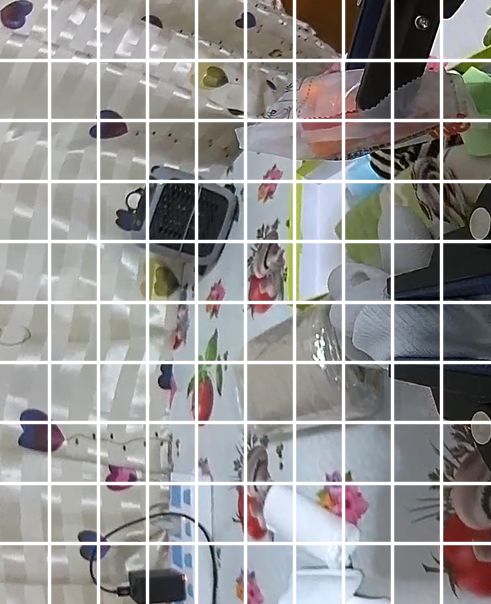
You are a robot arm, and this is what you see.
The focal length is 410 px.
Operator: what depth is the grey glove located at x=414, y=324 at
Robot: The grey glove located at x=414, y=324 lies at roughly 106 millimeters from the camera.
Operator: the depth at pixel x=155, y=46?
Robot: The distance between the camera and pixel x=155, y=46 comes out to 696 millimeters.
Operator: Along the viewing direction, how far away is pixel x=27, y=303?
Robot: From the look of it, pixel x=27, y=303 is 538 millimeters from the camera.
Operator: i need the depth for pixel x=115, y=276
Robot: The camera depth at pixel x=115, y=276 is 627 millimeters.
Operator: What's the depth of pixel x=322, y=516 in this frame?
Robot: The camera depth at pixel x=322, y=516 is 288 millimeters.
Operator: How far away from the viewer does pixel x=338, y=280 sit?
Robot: From the lens, pixel x=338, y=280 is about 154 millimeters away.
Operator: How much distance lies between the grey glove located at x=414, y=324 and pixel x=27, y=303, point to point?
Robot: The Euclidean distance from the grey glove located at x=414, y=324 to pixel x=27, y=303 measures 564 millimeters.
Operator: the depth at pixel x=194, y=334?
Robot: From the viewpoint of this photo, pixel x=194, y=334 is 615 millimeters away.
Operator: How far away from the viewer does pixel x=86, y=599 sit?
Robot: Pixel x=86, y=599 lies at roughly 450 millimeters from the camera.
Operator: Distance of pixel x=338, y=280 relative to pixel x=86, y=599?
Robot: A straight line from pixel x=86, y=599 to pixel x=338, y=280 would be 590 millimeters long.
